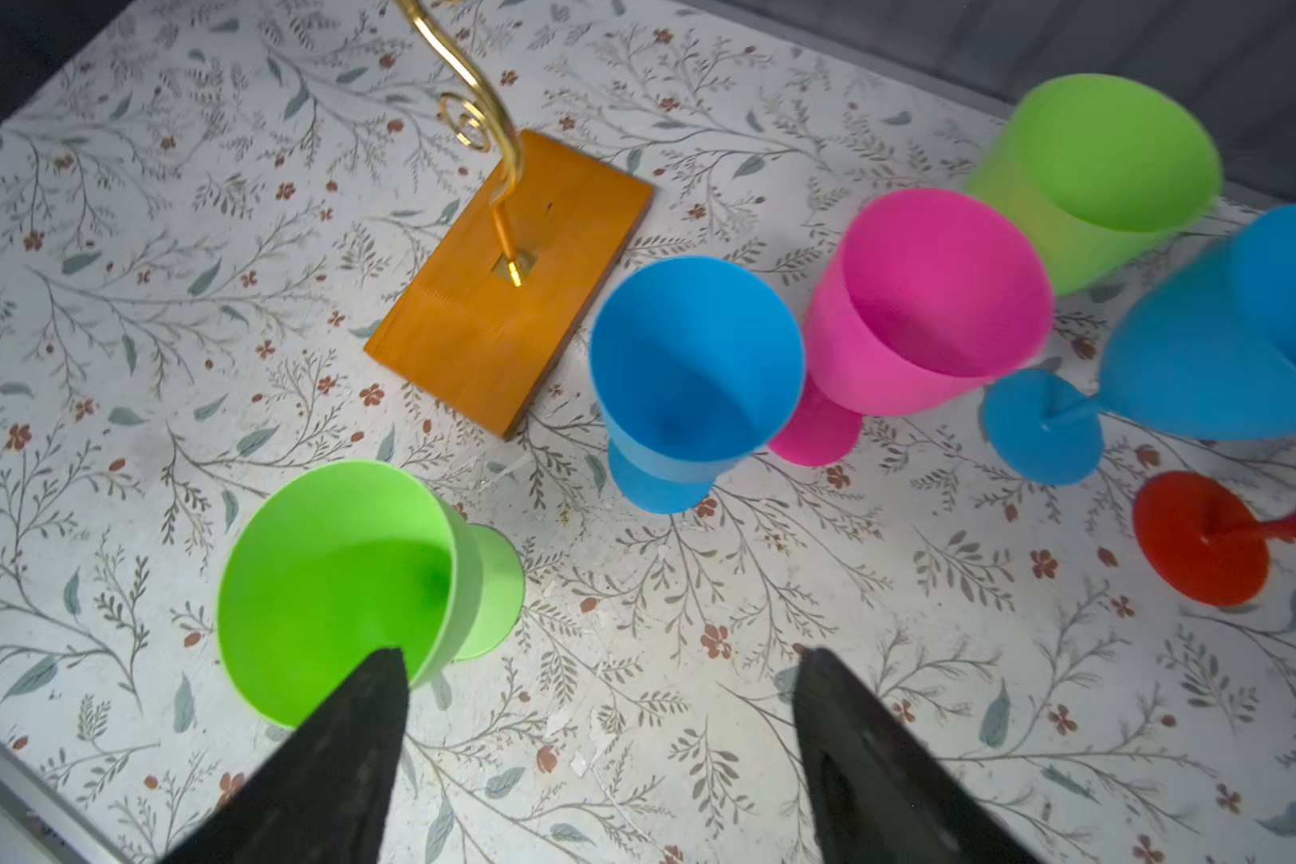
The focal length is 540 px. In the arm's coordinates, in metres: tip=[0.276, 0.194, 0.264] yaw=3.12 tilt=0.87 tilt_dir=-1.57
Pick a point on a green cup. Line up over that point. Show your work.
Green cup: at (1102, 167)
Going straight down, the gripper lands at: (612, 633)
Error right in the image ~ 0.254 m
Error up in the image ~ 0.204 m
Image right, in the arm's axes = (cos(yaw), sin(yaw)) = (cos(3.12), sin(3.12)) = (-1.000, 0.022)
Image up, in the arm's axes = (-sin(yaw), cos(yaw)) = (-0.022, -1.000)
Move = error right * image right + error up * image up = 0.254 * (-1.000, 0.022) + 0.204 * (-0.022, -1.000) = (-0.258, -0.198) m
New position = tip + move = (0.276, 0.194) + (-0.258, -0.198) = (0.018, -0.004) m
Length of the move = sqrt((-0.258)**2 + (-0.198)**2) = 0.325 m
Lined up to begin with (within 0.02 m)? 0.325 >= 0.02, so no
